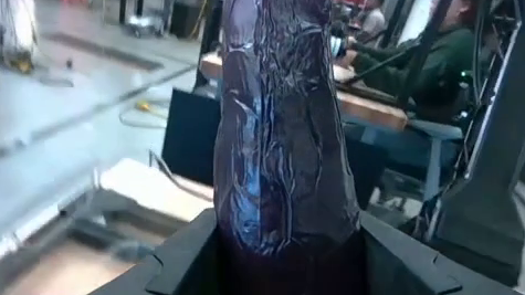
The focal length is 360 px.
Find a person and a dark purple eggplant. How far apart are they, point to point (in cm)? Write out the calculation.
Person: at (429, 64), depth ≈ 141.6 cm
Dark purple eggplant: at (284, 151), depth ≈ 8.5 cm
Gap across the image ≈ 79.6 cm
Depth gap = 141.6 - 8.5 = 133.1 cm
Distance = √(gap across the image² + depth gap²) = √(79.6² + 133.1²) = 155.1 cm
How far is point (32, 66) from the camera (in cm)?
308.9
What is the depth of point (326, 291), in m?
0.084
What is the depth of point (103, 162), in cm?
207.8
